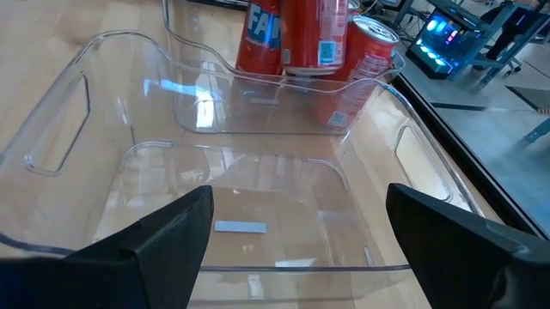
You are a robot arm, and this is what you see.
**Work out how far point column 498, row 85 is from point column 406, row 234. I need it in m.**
3.939 meters

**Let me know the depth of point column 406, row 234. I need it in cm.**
9.5 centimeters

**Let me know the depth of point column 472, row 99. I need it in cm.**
262.0 centimeters

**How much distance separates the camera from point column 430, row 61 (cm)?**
267.8 centimeters

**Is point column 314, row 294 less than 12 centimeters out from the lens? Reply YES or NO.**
NO

